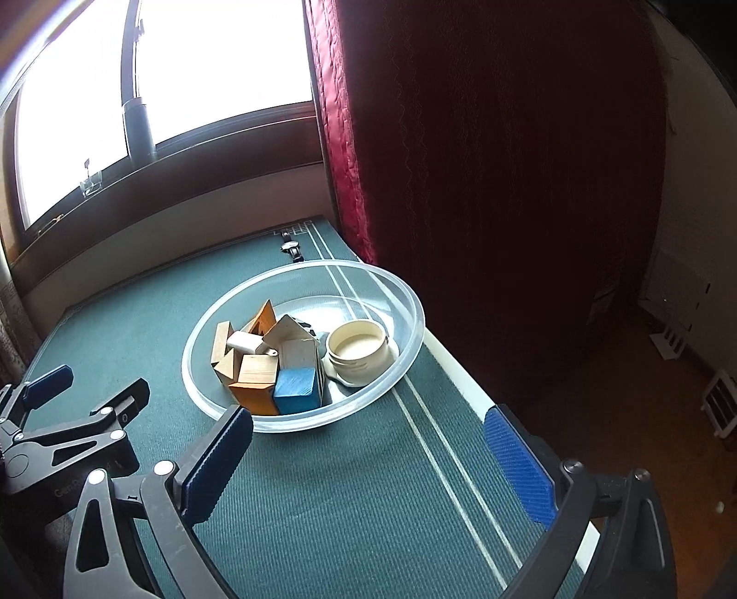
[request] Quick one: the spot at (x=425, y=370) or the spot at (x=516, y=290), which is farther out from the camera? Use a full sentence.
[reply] In this photo, of the spot at (x=516, y=290) and the spot at (x=425, y=370), the more distant one is the spot at (x=516, y=290).
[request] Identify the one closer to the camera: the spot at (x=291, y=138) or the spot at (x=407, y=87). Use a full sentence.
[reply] Between the spot at (x=291, y=138) and the spot at (x=407, y=87), the one closer to the camera is the spot at (x=407, y=87).
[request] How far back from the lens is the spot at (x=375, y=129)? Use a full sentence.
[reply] From the lens, the spot at (x=375, y=129) is about 317 mm away.
